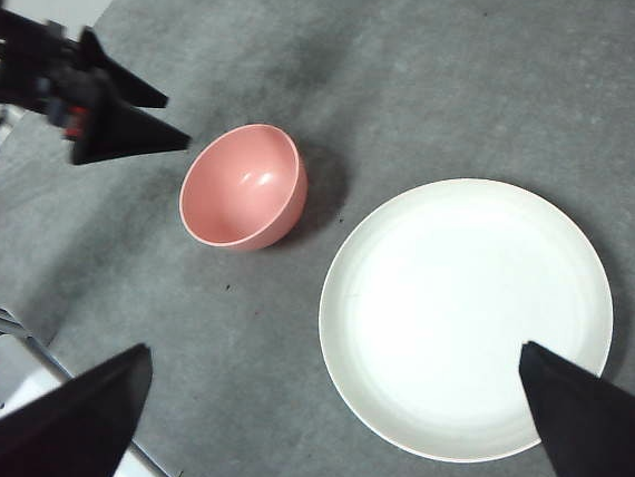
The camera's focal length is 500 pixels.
From the camera, how far is point column 457, row 65? Report lengths in centimeters. -> ~46.1 centimeters
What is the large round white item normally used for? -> It is normally used for serving or holding food.
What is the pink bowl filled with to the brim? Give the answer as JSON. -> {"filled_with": null, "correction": "The pink bowl is empty."}
Which has the lower depth value, point column 15, row 391 or point column 623, row 281? -> point column 623, row 281
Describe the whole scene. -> A tilted pink bowl and a white plate are on a grey surface, with the plate to the right of the bowl. A dark gripper reaches in from the upper left, and other dark shapes show at the lower corners.
Does the empty plate at column 466, row 319 appear deeper in the image than the bowl at column 243, row 187? -> no
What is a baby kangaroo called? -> A joey
